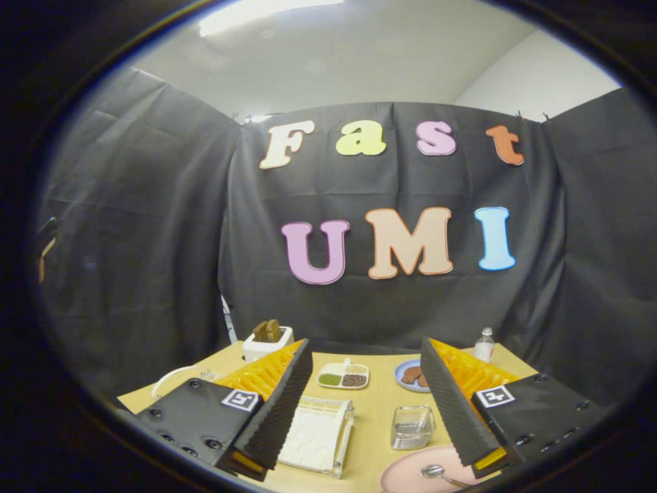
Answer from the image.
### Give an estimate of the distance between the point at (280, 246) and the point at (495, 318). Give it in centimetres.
The distance is about 102.5 centimetres.

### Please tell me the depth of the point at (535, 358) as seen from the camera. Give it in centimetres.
Depth: 58.4 centimetres.

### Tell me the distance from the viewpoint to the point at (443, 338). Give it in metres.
0.775 metres from the camera.

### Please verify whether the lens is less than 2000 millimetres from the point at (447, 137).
Yes.

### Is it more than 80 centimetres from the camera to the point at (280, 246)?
Yes.

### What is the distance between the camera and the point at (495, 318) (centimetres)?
I'd say 69.9 centimetres.

